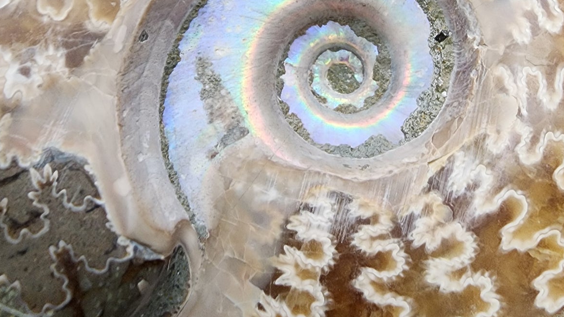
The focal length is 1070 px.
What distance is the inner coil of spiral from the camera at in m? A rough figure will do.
0.15
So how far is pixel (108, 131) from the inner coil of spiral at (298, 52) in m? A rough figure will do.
0.03
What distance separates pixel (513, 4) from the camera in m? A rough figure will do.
0.14
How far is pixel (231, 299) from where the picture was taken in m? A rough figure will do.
0.14
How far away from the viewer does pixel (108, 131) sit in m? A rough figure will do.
0.14
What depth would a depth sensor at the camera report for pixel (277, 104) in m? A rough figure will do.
0.15
